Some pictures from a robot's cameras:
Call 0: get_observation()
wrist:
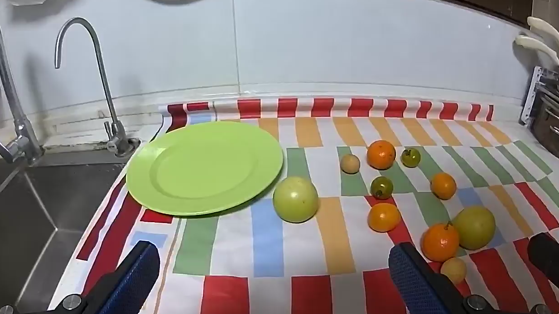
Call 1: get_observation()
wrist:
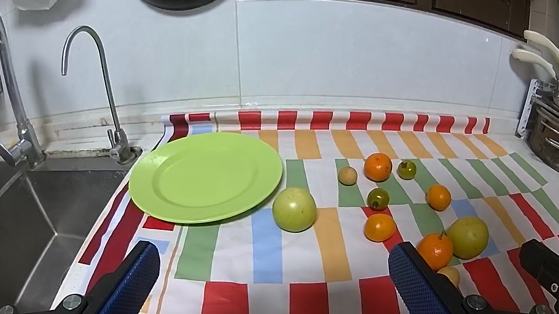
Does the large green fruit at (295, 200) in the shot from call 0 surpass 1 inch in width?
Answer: Yes
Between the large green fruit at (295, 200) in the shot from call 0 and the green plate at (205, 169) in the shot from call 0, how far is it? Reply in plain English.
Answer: About 6.1 inches apart.
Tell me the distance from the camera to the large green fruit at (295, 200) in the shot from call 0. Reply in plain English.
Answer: 11.2 inches or so.
